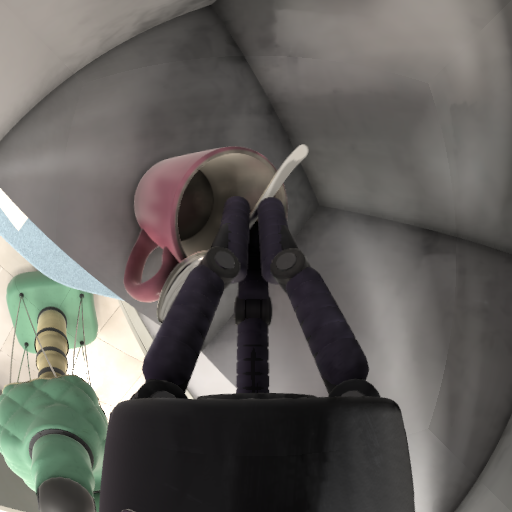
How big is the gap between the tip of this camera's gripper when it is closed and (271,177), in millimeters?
44

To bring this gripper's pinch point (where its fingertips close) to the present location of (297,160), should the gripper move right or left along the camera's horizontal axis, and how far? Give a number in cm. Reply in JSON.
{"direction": "right", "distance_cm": 2.8}

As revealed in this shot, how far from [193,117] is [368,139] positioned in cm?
15.9

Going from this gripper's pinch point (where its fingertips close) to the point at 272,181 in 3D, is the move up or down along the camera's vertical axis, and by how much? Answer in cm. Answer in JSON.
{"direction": "up", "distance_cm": 2.8}

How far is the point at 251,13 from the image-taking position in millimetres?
153

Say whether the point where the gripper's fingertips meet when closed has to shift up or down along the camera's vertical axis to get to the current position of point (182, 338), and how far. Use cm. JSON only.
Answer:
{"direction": "down", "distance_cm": 3.7}

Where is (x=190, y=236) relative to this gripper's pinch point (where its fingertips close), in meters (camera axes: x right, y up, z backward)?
(-0.057, 0.002, -0.093)

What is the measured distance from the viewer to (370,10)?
3.99 inches

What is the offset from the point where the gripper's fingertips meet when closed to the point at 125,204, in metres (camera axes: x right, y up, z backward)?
(-0.103, 0.026, -0.054)

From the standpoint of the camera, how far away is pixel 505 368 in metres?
0.114

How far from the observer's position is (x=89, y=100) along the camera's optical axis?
137 mm

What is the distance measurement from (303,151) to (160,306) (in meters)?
0.128

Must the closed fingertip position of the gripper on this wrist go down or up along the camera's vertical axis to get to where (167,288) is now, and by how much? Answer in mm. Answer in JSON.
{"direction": "down", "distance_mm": 31}

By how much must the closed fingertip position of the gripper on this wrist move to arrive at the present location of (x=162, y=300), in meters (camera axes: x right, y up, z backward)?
(-0.044, -0.037, 0.012)

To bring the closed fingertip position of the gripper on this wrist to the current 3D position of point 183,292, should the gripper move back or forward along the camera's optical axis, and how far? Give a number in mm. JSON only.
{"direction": "back", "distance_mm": 52}

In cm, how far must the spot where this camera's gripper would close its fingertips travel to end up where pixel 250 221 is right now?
0.4

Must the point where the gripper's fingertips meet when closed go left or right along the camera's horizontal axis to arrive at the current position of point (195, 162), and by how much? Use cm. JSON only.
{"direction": "left", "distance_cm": 2.8}

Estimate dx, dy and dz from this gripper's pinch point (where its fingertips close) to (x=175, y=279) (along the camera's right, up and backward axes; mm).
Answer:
(-39, -27, 8)

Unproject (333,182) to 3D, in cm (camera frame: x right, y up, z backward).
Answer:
(9.2, 8.7, -28.4)
